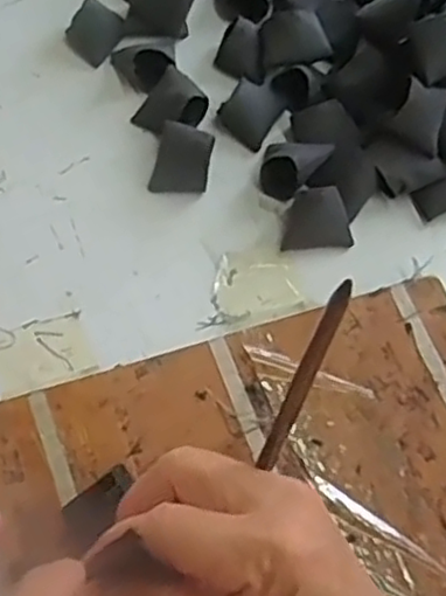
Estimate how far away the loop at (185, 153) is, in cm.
47.6
